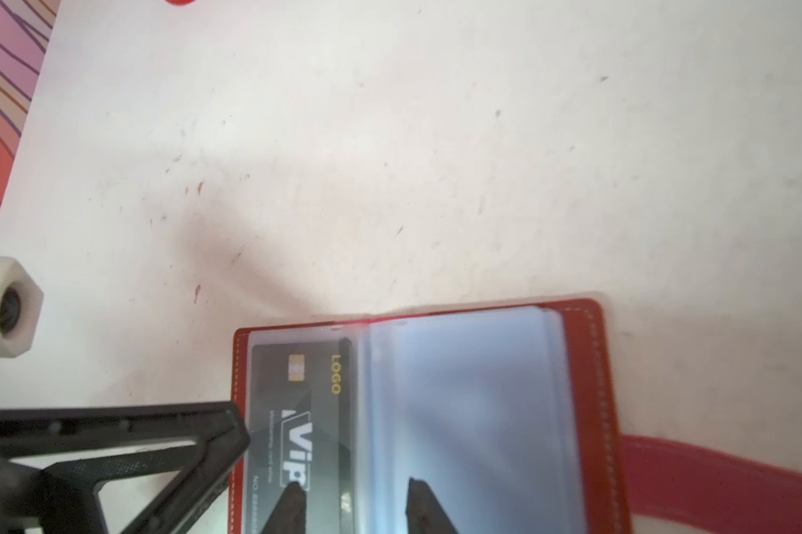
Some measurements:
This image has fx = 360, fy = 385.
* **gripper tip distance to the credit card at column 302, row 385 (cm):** 7.2
